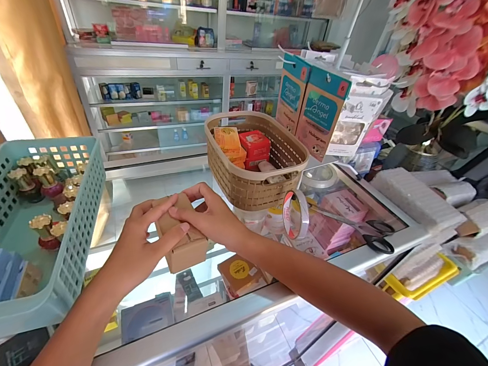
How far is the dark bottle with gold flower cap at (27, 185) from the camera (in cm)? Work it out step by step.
Edge pixels: (14, 168), (37, 202)
Physical span parallel to the image plane ≈ 6.8 cm
Span in the image = √((37 - 14)² + (202 - 168)²) = 41 px
Focal length ≈ 230 px
Distance = focal length · physical span / span in the image = 230 · 6.8 / 41 = 38.1 cm
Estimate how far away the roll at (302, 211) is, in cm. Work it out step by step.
Edge pixels: (296, 189), (296, 239)
Physical span parallel to the image plane ≈ 8.2 cm
Span in the image = 239 - 189 = 50 px
Distance = focal length · physical span / span in the image = 230 · 8.2 / 50 = 37.7 cm
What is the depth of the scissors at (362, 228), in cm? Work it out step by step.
Edge pixels: (308, 205), (393, 247)
Physical span parallel to the image plane ≈ 18.1 cm
Span in the image = √((393 - 308)² + (247 - 205)²) = 95 px
Distance = focal length · physical span / span in the image = 230 · 18.1 / 95 = 43.8 cm
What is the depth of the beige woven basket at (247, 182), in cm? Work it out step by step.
Edge pixels: (207, 160), (308, 160)
Physical span parallel to the image plane ≈ 20.9 cm
Span in the image = 308 - 207 = 101 px
Distance = focal length · physical span / span in the image = 230 · 20.9 / 101 = 47.6 cm
